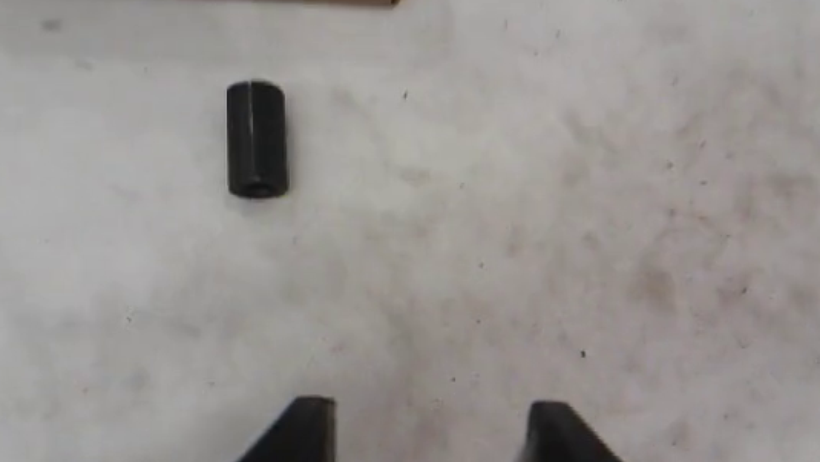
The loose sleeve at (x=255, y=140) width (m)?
Approx. 0.017 m
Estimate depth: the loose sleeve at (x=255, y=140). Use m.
Approx. 0.221 m
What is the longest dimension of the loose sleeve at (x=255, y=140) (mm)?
Approx. 35 mm
